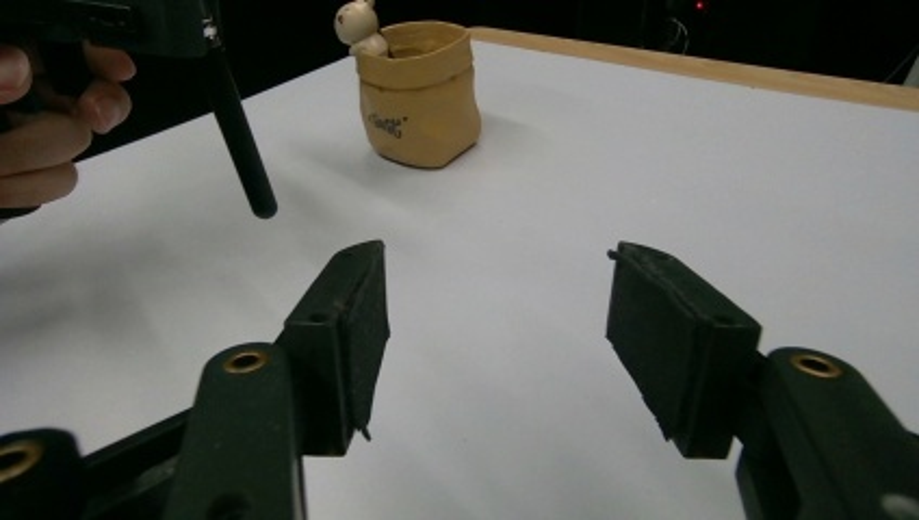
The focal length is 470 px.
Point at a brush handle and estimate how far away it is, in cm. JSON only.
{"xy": [239, 139], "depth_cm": 19.6}
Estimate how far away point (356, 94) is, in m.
0.447
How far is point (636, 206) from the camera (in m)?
0.264
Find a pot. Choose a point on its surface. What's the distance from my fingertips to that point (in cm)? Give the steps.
Where the fingertips would meet: pixel (495, 287), depth ≈ 11.2 cm
Pot: pixel (423, 98), depth ≈ 29.3 cm
Forward = object depth - fingertip depth = 29.3 - 11.2 = 18.1 cm
Right of the fingertips ≈ -3.1 cm
Down from the fingertips ≈ -10.7 cm
Total distance = √(forward² + right² + down²) = √(18.1² + (-3.1)² + (-10.7)²) = 21.3 cm
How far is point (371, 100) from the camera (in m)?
0.309
